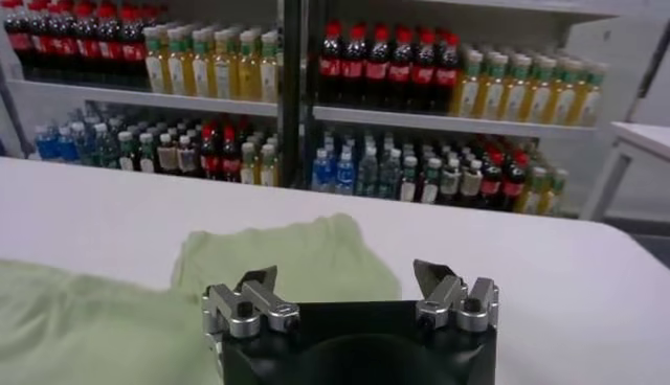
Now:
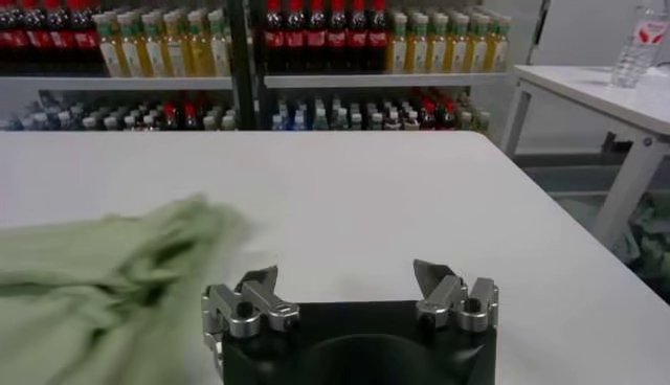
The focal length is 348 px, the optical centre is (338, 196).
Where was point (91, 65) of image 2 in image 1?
[135, 78]
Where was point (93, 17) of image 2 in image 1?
[144, 29]
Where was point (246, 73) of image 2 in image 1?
[294, 101]
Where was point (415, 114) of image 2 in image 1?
[478, 164]
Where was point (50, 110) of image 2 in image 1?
[89, 120]
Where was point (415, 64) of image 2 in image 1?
[485, 108]
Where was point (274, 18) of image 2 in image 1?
[332, 45]
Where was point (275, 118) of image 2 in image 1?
[320, 153]
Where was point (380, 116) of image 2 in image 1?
[438, 162]
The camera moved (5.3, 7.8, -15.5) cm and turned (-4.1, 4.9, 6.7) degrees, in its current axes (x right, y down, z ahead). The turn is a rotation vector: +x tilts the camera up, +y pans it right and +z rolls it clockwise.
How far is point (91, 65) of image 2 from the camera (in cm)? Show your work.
Same point in image 1: (135, 78)
Lens distortion: small
Corrected for the turn = (135, 78) rotated by (4.1, -4.9, -6.7) degrees = (72, 70)
Disparity in x = 72 − 91 = -19 px
Pixels from centre = 72 − 338 = -266 px
Depth = (focal length × move right − pixels from centre × move ahead) ÷ disparity = (348 × 5.3 − (-266) × (-15.5)) ÷ (-19) = (1844.4 − 4123) ÷ (-19) = -2278.6 ÷ (-19) = 119.9 cm
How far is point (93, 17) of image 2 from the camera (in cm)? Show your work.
Same point in image 1: (144, 29)
Lens distortion: small
Corrected for the turn = (144, 29) rotated by (4.1, -4.9, -6.7) degrees = (73, 15)
Disparity in x = 73 − 93 = -20 px
Pixels from centre = 73 − 338 = -265 px
Depth = (focal length × move right − pixels from centre × move ahead) ÷ disparity = (348 × 5.3 − (-265) × (-15.5)) ÷ (-20) = (1844.4 − 4107.5) ÷ (-20) = -2263.1 ÷ (-20) = 113.2 cm
